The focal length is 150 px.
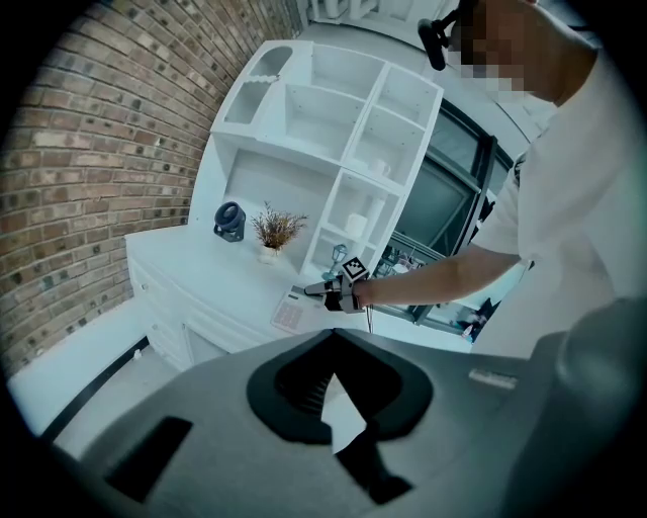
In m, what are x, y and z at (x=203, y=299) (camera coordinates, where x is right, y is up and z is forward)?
(-0.336, -0.116, 0.345)

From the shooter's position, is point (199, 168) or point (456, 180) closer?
point (199, 168)

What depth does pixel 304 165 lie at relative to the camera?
29.80 inches

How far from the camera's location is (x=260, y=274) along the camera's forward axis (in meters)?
0.566

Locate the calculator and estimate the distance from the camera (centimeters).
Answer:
[291, 315], 41.7 centimeters

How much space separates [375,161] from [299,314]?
0.720 meters

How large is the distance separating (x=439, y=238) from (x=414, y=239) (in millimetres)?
306

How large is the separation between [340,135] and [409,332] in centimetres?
165.4

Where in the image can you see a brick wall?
(91, 181)

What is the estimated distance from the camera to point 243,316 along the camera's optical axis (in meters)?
0.356

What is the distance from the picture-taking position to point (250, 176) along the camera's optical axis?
852mm

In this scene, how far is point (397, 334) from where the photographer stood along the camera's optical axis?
1178 mm

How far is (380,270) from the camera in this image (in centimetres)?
139.0

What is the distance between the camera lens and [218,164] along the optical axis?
68.7 centimetres

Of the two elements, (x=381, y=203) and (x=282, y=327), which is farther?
(x=381, y=203)

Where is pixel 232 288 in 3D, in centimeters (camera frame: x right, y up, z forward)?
(-29.5, -9.7, 42.8)

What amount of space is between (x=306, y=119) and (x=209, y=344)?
127.4 cm

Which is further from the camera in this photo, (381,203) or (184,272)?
(381,203)

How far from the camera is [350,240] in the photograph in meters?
0.730
